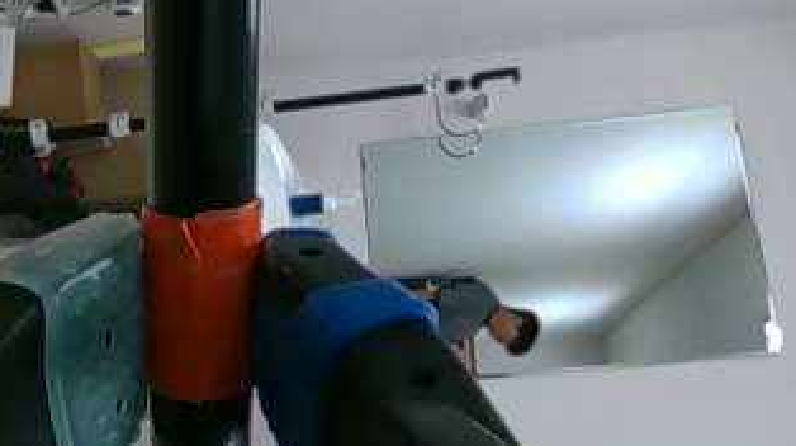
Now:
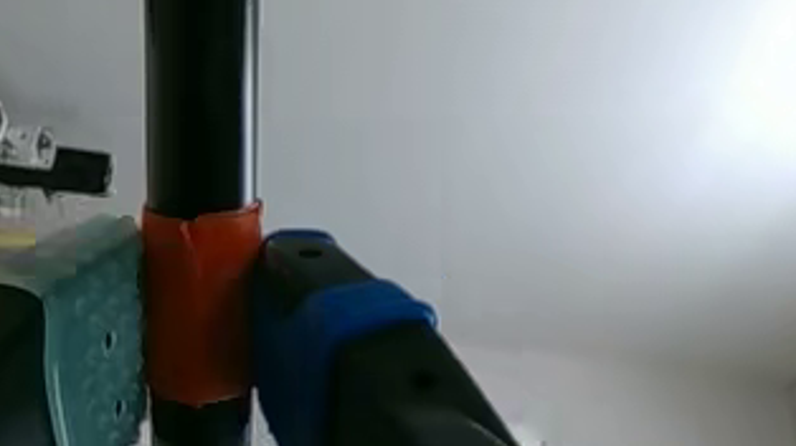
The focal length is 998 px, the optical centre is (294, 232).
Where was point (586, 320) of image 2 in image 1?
out of view
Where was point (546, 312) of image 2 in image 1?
out of view
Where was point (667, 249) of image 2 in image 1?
out of view
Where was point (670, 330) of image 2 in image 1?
out of view
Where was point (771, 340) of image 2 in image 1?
out of view
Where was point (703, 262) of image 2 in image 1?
out of view
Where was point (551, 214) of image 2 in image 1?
out of view
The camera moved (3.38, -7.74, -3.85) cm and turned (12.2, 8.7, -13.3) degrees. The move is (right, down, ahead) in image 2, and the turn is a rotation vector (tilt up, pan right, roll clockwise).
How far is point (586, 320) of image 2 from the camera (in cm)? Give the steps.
Same point in image 1: out of view, so can't triangulate
Depth by eye ≈ 235.9 cm
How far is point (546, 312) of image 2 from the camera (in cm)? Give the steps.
Same point in image 1: out of view, so can't triangulate
Depth by eye ≈ 234.9 cm
